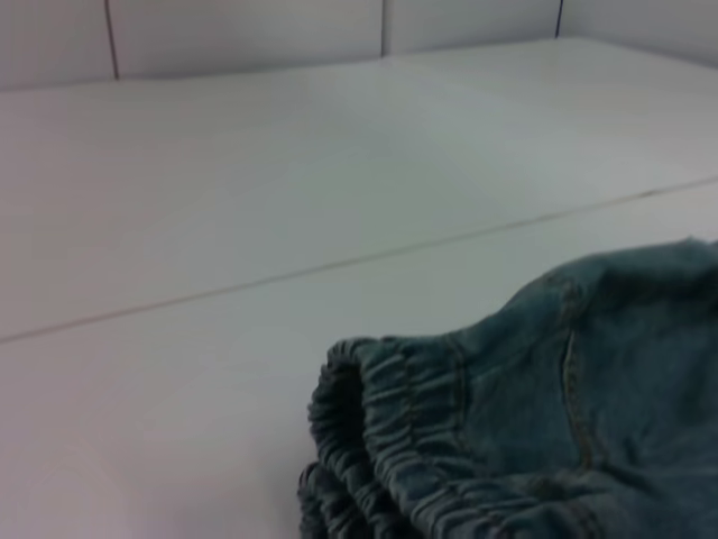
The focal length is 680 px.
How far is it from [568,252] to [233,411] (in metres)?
0.274

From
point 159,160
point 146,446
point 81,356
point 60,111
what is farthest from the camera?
point 60,111

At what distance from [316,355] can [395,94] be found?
0.577 m

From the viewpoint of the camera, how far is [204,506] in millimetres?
274

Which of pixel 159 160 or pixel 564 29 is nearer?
pixel 159 160

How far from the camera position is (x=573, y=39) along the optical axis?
4.012 ft

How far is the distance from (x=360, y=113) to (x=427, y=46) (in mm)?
393

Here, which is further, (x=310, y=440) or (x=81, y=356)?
(x=81, y=356)

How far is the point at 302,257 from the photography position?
1.539ft

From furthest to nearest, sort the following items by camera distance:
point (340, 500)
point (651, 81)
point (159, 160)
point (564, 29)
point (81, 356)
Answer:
point (564, 29) → point (651, 81) → point (159, 160) → point (81, 356) → point (340, 500)

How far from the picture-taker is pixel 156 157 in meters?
0.647

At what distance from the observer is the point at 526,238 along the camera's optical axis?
50.2 centimetres

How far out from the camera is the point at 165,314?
40.1 centimetres

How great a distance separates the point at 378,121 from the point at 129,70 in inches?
14.73

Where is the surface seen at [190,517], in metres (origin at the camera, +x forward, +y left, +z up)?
(0.269, 0.063, -0.095)

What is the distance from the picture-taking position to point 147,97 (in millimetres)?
853

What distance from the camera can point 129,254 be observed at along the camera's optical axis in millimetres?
470

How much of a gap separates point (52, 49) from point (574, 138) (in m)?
0.649

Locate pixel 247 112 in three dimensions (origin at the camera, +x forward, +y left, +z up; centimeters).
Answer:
(79.0, 12.0, 18.5)

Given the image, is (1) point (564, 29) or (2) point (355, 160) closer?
(2) point (355, 160)

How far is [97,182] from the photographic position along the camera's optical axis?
0.589m

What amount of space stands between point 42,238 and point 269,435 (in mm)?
274

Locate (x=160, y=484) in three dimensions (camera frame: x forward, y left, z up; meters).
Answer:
(0.284, 0.078, -0.087)
